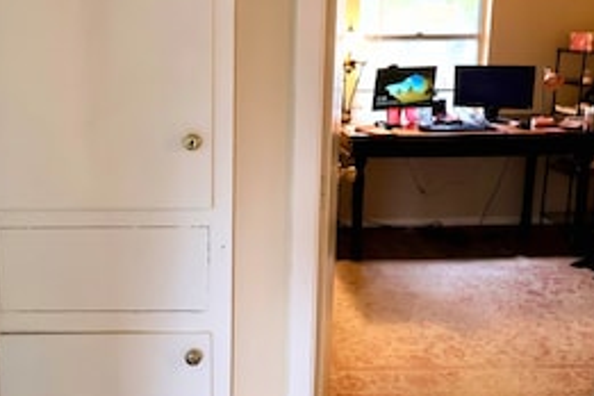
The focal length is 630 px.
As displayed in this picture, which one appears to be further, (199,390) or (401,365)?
(401,365)

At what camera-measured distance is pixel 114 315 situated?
150 centimetres

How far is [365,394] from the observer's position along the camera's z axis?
2811 millimetres

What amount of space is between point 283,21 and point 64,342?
93 centimetres

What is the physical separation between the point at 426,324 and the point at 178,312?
218 cm

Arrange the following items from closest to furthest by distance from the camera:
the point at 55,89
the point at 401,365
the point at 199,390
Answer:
the point at 55,89 → the point at 199,390 → the point at 401,365

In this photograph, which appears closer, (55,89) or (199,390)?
(55,89)

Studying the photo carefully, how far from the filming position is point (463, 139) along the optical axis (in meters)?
4.36

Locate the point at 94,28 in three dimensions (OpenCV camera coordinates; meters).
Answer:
(-0.45, -0.38, 1.33)

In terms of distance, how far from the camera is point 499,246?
15.4ft

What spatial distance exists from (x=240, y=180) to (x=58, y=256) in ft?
1.55

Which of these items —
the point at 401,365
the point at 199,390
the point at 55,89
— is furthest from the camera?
the point at 401,365

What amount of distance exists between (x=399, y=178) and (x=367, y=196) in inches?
10.9

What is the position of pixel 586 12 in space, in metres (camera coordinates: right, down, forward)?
(2.01, -1.34, 4.84)

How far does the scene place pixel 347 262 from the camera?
427cm

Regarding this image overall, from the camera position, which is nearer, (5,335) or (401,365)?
(5,335)

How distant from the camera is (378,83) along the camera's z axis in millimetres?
4538

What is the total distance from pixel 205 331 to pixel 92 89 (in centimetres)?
64

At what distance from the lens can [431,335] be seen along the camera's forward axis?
11.0 feet

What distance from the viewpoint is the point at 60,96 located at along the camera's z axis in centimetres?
135

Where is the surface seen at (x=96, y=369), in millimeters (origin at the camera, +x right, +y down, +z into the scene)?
(-500, 422, 1530)

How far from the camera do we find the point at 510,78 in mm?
4656

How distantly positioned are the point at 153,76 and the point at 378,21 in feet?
11.5
